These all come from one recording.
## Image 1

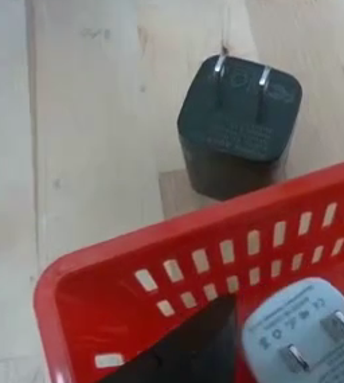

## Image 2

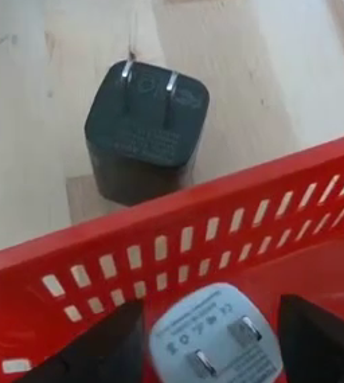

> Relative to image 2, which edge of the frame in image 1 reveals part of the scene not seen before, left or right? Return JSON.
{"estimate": "left"}
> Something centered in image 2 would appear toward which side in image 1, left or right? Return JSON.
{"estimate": "right"}
